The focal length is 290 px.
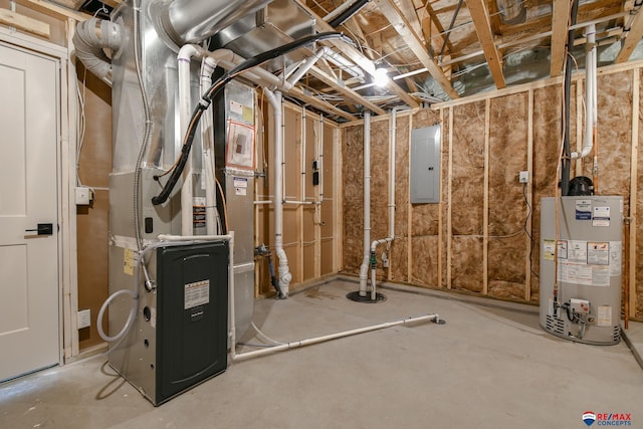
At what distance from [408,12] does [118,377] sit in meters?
3.43

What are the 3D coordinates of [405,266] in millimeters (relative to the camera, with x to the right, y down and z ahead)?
(1213, 755, 4195)

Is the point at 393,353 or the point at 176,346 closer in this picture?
the point at 176,346

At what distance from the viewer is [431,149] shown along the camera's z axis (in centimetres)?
393

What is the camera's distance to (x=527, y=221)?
3.33 m

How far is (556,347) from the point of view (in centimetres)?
238

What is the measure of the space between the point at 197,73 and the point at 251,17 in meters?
0.56

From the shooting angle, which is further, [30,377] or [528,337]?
[528,337]

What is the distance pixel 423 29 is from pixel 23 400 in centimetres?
399

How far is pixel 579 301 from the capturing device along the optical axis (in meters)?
2.42

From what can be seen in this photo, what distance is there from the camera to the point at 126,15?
1.92 m

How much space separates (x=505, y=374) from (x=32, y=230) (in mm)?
3336

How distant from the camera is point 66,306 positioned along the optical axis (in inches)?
80.8

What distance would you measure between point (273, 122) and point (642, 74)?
3.79 metres

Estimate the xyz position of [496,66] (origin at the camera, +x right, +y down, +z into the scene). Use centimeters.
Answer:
(176, -148, 291)

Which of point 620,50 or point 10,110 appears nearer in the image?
point 10,110

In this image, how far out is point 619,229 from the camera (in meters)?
2.36

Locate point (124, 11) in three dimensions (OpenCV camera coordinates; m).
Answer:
(-1.32, -1.36, 1.94)

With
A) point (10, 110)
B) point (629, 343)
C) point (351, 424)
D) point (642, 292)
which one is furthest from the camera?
point (642, 292)

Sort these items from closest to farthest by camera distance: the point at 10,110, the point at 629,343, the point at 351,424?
the point at 351,424
the point at 10,110
the point at 629,343

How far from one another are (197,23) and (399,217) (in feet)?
10.9

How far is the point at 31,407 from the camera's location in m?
1.63

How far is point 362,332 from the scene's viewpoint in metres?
2.64
